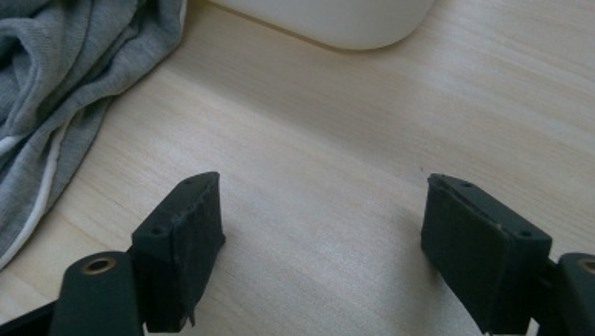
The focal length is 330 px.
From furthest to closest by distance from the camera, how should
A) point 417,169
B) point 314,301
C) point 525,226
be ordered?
point 417,169 → point 314,301 → point 525,226

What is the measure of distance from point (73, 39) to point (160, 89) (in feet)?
0.111

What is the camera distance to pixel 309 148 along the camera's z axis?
0.407ft

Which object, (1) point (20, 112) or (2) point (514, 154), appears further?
(2) point (514, 154)

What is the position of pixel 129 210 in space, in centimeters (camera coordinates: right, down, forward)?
(-5.6, 1.4, 11.0)

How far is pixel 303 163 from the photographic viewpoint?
0.396 feet

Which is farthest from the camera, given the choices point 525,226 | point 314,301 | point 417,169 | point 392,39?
point 392,39

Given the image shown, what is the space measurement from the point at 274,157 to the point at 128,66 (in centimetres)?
7.1

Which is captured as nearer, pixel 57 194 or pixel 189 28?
pixel 57 194

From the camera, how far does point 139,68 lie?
0.136 m

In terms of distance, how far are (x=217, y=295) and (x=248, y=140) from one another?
5.6 cm

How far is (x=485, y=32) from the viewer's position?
0.158 metres

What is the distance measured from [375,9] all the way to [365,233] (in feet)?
0.280

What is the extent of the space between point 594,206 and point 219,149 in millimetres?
133

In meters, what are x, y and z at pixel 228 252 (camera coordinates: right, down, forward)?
(-0.022, 0.027, 0.104)

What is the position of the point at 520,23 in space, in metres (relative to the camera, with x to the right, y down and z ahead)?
(0.107, -0.069, 0.162)

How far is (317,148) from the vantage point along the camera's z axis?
12.4 centimetres

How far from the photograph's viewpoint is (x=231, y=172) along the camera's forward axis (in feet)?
0.388

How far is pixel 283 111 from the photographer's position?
13.2 cm

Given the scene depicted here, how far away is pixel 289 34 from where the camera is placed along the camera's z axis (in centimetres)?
15.4

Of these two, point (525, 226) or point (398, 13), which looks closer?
point (525, 226)

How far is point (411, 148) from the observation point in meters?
0.125

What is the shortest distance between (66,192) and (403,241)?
11.5 cm
